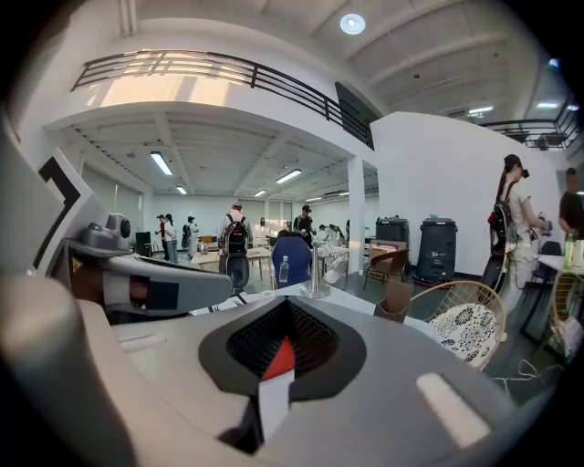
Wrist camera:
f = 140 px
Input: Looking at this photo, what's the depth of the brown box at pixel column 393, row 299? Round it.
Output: 32 cm
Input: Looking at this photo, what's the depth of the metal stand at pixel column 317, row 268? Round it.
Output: 61 cm
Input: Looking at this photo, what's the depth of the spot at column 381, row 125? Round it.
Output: 245 cm
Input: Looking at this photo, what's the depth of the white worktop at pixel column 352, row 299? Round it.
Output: 52 cm
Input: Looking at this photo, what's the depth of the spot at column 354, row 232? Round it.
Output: 247 cm
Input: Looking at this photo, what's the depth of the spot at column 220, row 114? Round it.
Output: 127 cm
